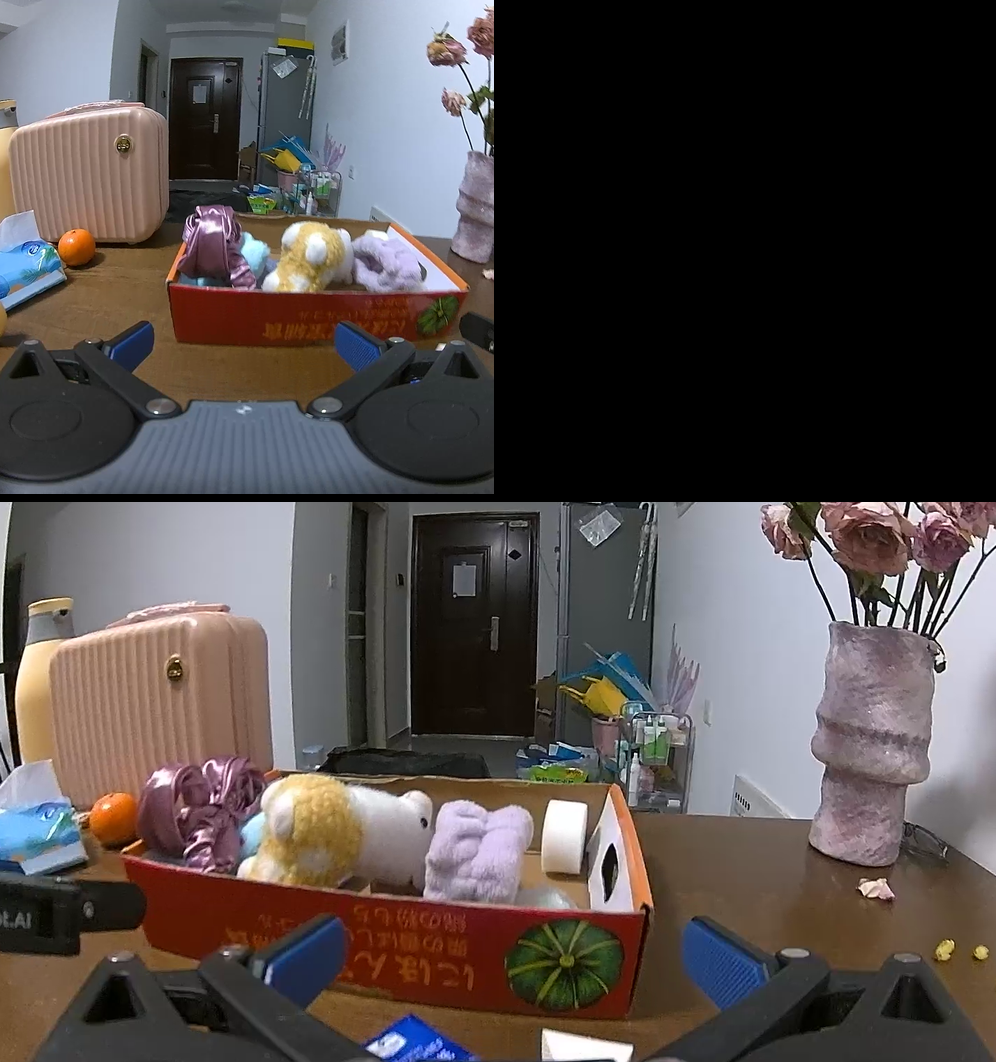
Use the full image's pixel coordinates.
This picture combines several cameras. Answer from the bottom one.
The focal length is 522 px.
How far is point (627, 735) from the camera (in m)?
2.09
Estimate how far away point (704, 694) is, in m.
1.83
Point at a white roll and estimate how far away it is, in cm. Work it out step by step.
Pixel: (564, 836)
Opposite edges: (560, 875), (567, 801)
Size in the image = √((567 − 560)² + (875 − 801)²) = 74 px
Real size ≈ 6.0 cm
Depth = focal length × real size ÷ size in the image = 522 × 6.0 ÷ 74 = 42.3 cm
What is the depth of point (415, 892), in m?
0.34
